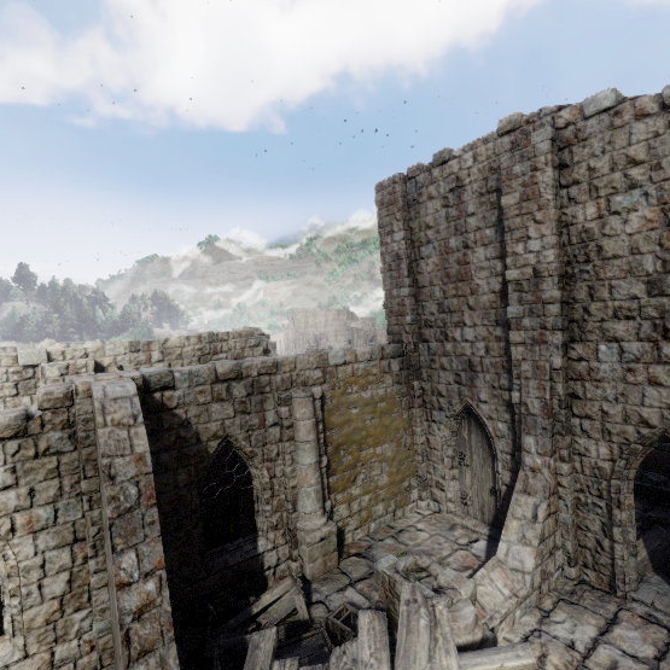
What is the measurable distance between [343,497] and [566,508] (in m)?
6.05

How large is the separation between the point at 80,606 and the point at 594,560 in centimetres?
1183

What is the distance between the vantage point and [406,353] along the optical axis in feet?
45.3

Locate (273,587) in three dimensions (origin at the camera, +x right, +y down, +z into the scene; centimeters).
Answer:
(-151, 621, 959)

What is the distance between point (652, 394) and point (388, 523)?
28.3 feet

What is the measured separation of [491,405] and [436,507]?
4.73 m

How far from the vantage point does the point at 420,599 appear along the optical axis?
6223mm

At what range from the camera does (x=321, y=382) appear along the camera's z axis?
459 inches

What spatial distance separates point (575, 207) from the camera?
9332mm

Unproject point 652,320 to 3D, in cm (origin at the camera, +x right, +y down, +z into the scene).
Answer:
(684, -31, 833)

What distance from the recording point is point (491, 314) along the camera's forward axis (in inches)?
448

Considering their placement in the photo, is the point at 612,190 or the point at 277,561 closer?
the point at 612,190

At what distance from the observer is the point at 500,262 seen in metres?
11.0

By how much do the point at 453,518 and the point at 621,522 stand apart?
514 centimetres

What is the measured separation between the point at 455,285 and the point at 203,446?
8757 millimetres

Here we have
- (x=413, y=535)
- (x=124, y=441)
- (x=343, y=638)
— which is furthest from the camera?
(x=413, y=535)

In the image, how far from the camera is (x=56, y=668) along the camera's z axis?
309 inches

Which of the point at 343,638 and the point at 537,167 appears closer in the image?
the point at 343,638

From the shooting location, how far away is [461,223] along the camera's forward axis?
11919 mm

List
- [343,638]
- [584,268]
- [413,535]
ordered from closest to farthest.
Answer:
1. [343,638]
2. [584,268]
3. [413,535]

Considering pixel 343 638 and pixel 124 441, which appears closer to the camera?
pixel 124 441

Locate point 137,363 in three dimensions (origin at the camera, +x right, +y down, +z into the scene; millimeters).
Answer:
(-6336, 926, 12373)

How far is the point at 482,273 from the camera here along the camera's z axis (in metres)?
11.5
